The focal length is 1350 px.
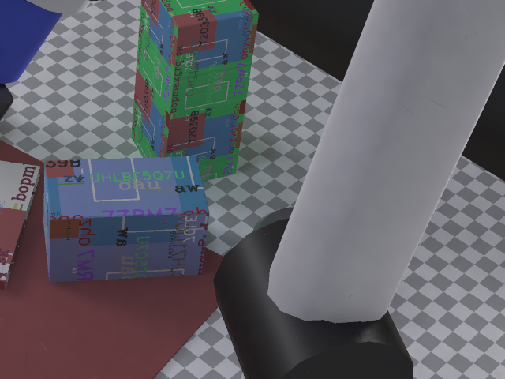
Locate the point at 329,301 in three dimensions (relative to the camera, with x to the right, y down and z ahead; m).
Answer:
(0.046, 0.066, 0.802)

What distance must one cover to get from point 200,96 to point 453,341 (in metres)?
0.291

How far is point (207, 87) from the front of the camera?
1.130 metres

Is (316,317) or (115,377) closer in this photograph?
(316,317)

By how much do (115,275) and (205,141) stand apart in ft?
0.495

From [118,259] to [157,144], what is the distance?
0.437ft

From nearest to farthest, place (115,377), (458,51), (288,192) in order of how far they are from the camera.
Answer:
1. (458,51)
2. (115,377)
3. (288,192)

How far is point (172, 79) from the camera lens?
1109mm

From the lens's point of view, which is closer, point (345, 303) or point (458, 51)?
point (458, 51)

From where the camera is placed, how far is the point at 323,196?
771 mm

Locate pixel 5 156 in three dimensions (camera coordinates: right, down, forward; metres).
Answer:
(-0.219, -0.029, 1.196)

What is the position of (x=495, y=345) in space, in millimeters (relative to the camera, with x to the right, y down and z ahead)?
(198, 127, 1102)

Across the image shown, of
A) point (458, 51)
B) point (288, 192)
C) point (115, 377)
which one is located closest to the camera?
point (458, 51)

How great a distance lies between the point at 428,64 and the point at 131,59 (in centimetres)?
66.7

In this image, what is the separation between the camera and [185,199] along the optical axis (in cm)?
107.7

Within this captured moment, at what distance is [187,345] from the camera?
3.490ft

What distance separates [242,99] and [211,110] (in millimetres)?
29

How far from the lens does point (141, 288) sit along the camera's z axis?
109.9 cm

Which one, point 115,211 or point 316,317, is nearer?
point 316,317

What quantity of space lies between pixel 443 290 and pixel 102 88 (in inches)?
15.08

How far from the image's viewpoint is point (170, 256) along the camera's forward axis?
1095 mm

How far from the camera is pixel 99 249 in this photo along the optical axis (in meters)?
1.076

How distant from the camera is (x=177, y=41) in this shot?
1.081 meters
